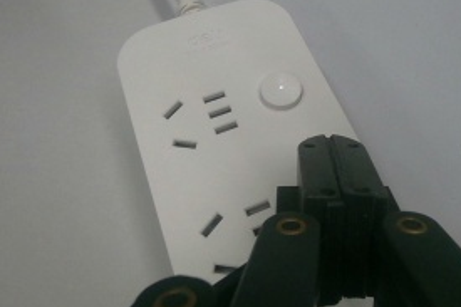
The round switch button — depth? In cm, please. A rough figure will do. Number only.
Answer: 13
